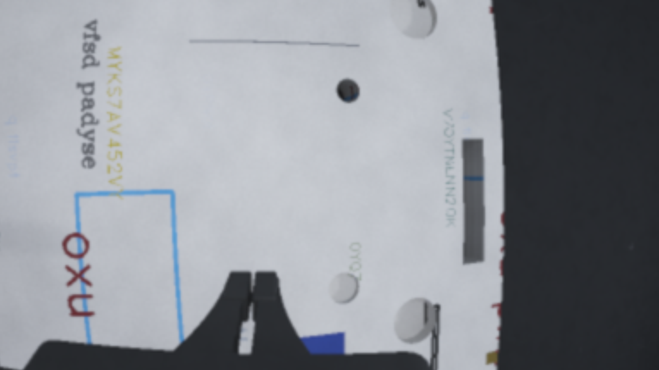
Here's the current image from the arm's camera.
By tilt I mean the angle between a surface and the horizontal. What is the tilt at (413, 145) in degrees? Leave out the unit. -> 0
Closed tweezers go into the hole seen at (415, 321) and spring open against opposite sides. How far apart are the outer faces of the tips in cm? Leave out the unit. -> 1.8
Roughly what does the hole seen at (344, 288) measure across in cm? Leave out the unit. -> 1.1
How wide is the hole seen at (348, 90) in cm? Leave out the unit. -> 0.9
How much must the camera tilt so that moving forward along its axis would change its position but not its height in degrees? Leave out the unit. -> 72
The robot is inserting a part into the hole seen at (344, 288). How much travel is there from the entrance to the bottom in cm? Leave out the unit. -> 0.3
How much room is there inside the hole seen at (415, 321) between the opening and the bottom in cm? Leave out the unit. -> 0.6
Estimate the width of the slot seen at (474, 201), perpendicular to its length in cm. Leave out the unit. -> 1.0
